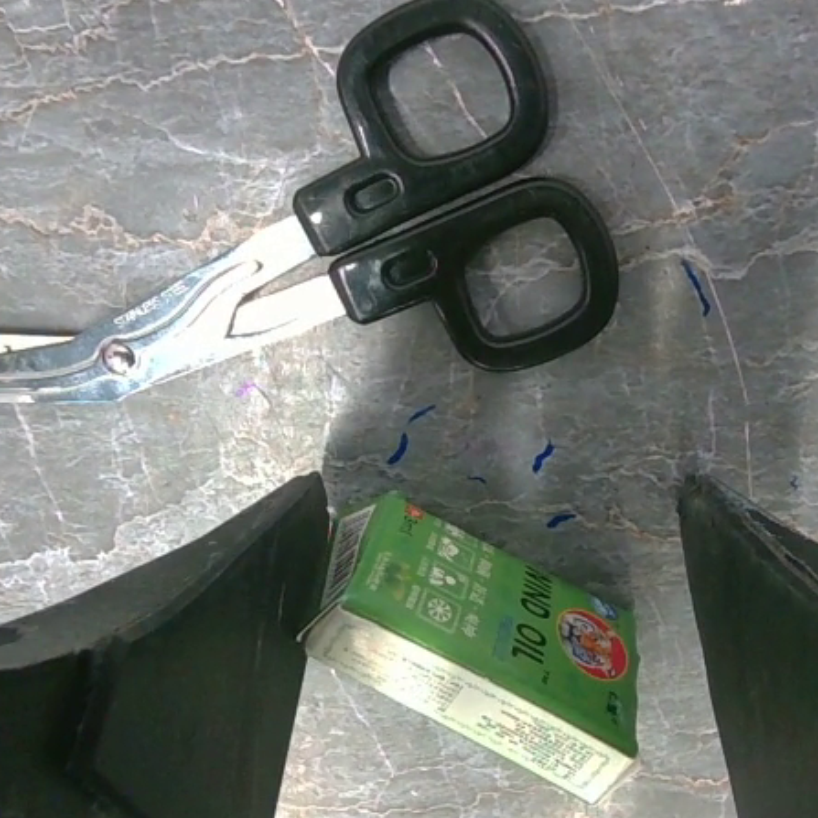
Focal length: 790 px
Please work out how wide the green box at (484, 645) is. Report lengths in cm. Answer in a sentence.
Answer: The physical width of the green box at (484, 645) comes out to 3.2 cm.
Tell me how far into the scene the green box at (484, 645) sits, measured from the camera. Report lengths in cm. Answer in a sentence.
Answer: Looking through the camera, the green box at (484, 645) is about 13.0 cm away.
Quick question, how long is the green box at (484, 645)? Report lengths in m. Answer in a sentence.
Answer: In real life, the green box at (484, 645) is about 0.058 m long.
